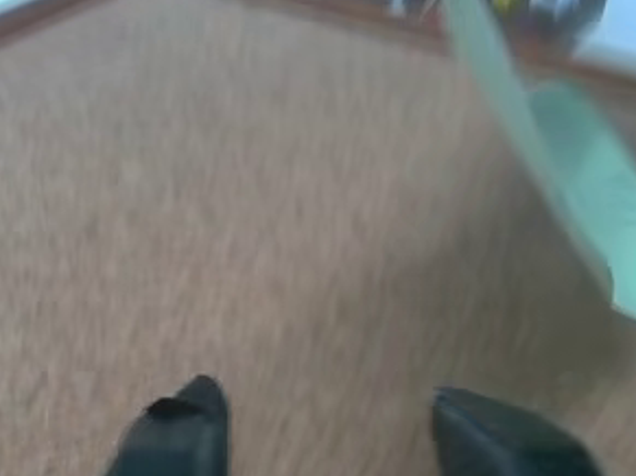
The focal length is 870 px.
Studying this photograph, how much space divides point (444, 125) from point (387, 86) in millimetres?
27

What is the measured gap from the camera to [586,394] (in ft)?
0.499

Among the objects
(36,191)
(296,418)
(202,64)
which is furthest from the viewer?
(202,64)

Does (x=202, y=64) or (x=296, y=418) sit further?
(x=202, y=64)

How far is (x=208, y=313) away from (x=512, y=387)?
2.29 inches

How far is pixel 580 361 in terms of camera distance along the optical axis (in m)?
0.159

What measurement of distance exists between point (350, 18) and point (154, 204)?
12.2 cm

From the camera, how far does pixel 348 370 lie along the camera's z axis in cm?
15.4

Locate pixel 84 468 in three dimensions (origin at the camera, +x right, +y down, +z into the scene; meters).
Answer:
(-0.037, 0.037, 0.133)

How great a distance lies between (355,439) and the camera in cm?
14.1

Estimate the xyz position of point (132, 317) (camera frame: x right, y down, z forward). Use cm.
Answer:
(-3.6, 1.6, 16.4)

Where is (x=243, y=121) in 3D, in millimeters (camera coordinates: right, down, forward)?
(-20, -30, 231)

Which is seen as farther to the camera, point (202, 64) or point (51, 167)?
point (202, 64)

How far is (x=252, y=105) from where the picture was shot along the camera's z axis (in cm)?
23.8

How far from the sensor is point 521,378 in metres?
0.155

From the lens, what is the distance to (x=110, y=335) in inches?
6.27

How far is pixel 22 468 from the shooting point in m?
0.132

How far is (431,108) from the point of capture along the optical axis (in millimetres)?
240

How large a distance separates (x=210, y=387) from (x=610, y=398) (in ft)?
0.254

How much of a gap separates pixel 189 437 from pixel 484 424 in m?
0.030

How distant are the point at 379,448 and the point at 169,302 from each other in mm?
53

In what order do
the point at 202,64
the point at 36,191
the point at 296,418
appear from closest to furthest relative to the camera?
the point at 296,418
the point at 36,191
the point at 202,64
